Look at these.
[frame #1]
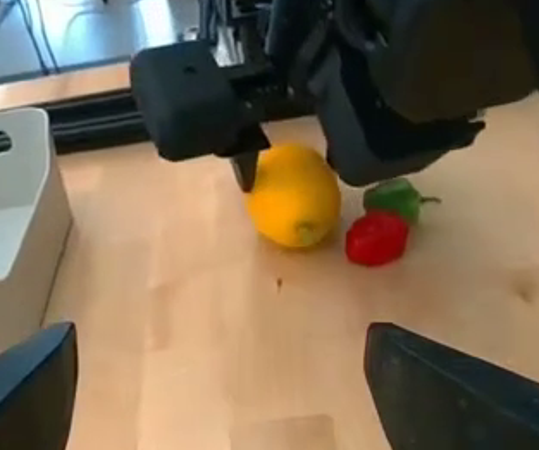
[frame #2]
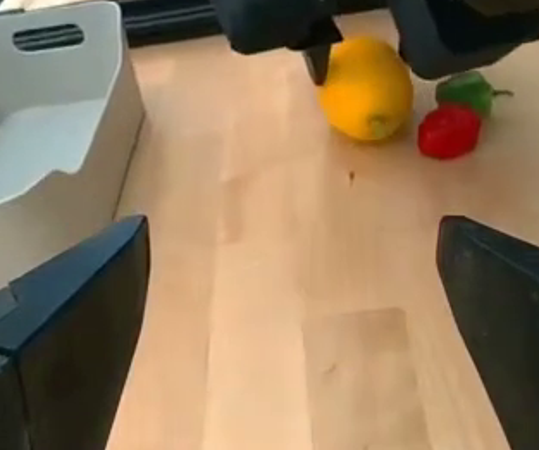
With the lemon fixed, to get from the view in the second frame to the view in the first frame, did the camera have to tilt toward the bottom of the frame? no
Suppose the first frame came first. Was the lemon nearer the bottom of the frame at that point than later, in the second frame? yes
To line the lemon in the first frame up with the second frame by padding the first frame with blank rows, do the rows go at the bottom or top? bottom
